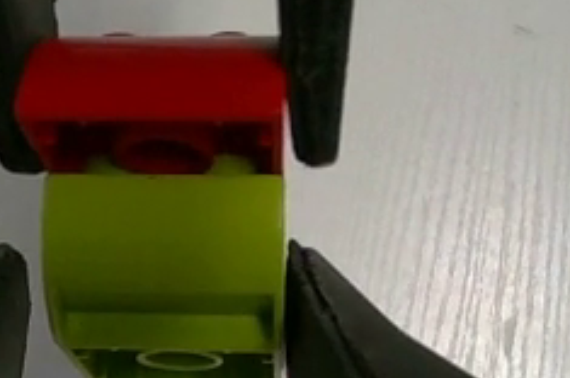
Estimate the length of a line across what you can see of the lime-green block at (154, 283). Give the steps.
True size ~ 3.1 cm
Opposite edges: (44, 283), (282, 283)
Apparent size = 282 - 44 = 238 px
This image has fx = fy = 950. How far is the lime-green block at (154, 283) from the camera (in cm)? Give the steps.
Distance = focal length * true size / apparent size = 950 * 3.1 / 238 = 12.4 cm
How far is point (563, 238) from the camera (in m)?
0.304
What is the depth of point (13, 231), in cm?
31.7
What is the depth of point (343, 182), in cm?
31.3
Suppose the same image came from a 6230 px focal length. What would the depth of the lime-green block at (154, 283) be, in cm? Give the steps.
Distance = focal length * true size / apparent size = 6230 * 3.1 / 238 = 81.1 cm
